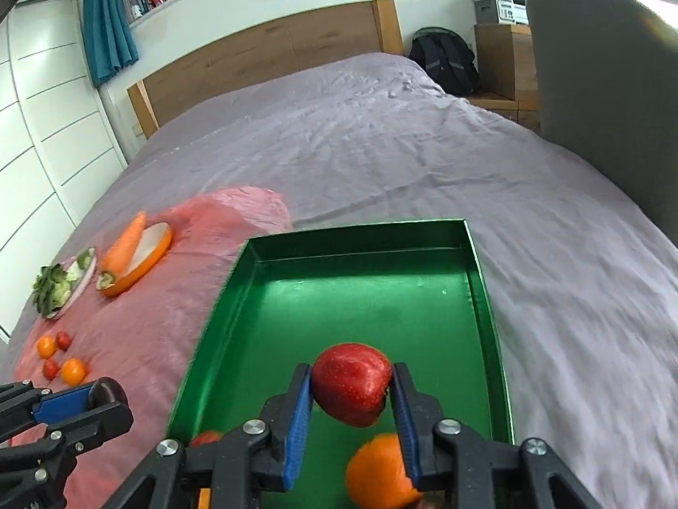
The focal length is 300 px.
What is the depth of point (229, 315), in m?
0.251
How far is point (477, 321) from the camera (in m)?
0.209
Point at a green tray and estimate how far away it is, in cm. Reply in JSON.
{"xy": [402, 290], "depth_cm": 24.7}
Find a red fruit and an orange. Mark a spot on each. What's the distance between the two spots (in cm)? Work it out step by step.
Red fruit: at (349, 374), depth ≈ 10.2 cm
Orange: at (378, 487), depth ≈ 12.0 cm
Difference across the image ≈ 6.6 cm
Depth difference = 12.0 − 10.2 = 1.8 cm
Distance = √(difference across the image² + depth difference²) = √(6.6² + 1.8²) = 6.8 cm
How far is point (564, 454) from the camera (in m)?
0.123
